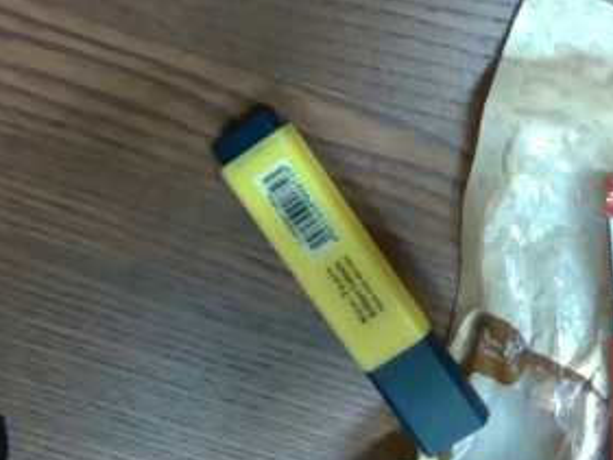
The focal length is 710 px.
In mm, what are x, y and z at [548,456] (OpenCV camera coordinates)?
(72, 67, 207)

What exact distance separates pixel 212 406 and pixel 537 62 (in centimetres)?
15.3

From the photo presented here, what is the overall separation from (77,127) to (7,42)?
0.03 meters

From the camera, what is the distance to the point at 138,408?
24.7cm

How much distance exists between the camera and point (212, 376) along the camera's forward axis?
0.24 m

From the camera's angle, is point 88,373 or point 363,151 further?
point 88,373

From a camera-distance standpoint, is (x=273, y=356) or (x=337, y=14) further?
(x=273, y=356)

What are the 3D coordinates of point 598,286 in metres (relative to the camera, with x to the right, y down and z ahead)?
(0.082, 0.016, 0.192)

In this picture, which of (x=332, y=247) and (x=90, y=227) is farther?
(x=90, y=227)

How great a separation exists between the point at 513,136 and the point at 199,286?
110 millimetres

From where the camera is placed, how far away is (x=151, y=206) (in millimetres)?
228

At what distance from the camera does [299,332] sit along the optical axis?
0.23 m

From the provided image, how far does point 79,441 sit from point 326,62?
0.15m

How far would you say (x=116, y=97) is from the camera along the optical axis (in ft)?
0.72

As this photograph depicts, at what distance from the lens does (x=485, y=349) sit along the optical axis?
0.21 metres

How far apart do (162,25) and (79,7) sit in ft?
0.08

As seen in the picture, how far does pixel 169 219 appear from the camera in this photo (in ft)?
0.75

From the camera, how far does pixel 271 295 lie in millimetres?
233

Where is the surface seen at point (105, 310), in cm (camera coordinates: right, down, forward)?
(-6.4, 2.6, 23.9)

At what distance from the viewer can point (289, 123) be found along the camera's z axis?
207 mm

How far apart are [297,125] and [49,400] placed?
0.12 meters
